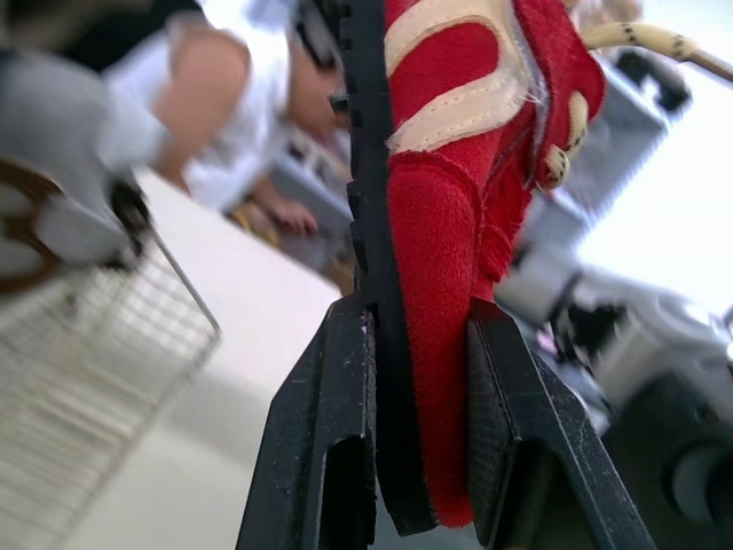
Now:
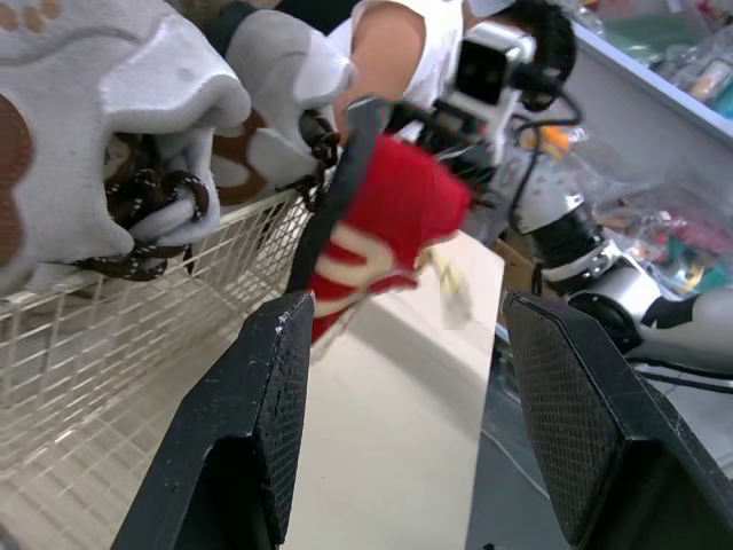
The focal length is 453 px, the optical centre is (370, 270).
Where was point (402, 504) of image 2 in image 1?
out of view
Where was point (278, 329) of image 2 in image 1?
on the gripper
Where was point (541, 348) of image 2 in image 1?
on the gripper
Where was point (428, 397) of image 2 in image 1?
hidden
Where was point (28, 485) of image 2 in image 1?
out of view
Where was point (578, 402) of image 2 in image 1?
on the gripper
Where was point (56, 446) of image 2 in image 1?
out of view
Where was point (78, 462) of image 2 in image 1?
out of view
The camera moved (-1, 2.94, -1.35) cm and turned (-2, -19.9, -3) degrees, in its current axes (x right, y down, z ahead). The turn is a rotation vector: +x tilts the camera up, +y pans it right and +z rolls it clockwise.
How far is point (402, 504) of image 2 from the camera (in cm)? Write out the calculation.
Same point in image 1: out of view, so can't triangulate
Depth: about 30.7 cm
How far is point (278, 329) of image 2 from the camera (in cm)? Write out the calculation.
Same point in image 1: it moves with the camera, so can't triangulate
Depth: about 7.7 cm
